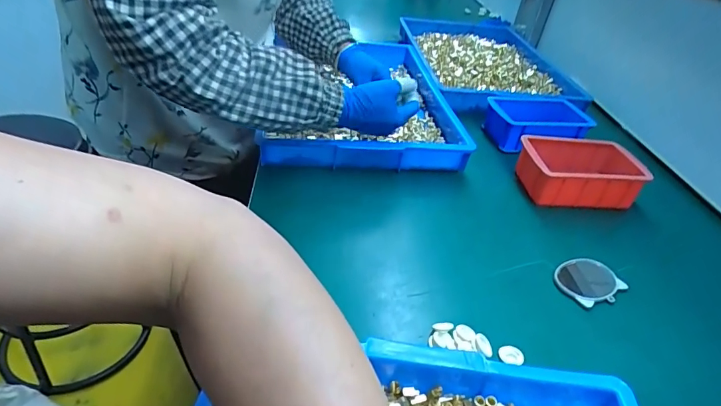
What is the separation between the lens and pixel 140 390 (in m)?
1.135

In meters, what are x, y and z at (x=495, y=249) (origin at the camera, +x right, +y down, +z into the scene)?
(0.149, 0.051, 0.488)

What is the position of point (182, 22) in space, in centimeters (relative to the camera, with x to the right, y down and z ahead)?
(-16.1, -16.3, 39.9)

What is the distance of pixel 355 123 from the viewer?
1.825 ft

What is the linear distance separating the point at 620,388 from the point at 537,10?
3.453 ft

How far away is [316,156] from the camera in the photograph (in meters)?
0.581

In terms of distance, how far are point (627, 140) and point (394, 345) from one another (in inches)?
27.80

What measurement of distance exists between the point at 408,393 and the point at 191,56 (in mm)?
356

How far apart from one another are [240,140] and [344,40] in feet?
0.849

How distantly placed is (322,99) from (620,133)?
60.1 centimetres

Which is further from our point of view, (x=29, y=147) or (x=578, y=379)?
(x=578, y=379)

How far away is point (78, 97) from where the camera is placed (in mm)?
584

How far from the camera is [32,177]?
0.168 metres

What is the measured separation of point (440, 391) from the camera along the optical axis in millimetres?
320

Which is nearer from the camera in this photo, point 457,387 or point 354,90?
point 457,387

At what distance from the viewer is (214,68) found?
0.435m

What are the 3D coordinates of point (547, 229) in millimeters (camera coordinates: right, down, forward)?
(223, 31, 529)

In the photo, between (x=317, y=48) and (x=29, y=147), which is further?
(x=317, y=48)

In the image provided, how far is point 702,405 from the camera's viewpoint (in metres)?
0.393

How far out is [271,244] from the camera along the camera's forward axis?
0.223 meters

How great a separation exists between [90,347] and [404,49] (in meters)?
1.280

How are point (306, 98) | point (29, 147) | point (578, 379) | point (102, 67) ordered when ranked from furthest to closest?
point (102, 67) → point (306, 98) → point (578, 379) → point (29, 147)

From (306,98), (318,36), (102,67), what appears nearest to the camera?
(306,98)
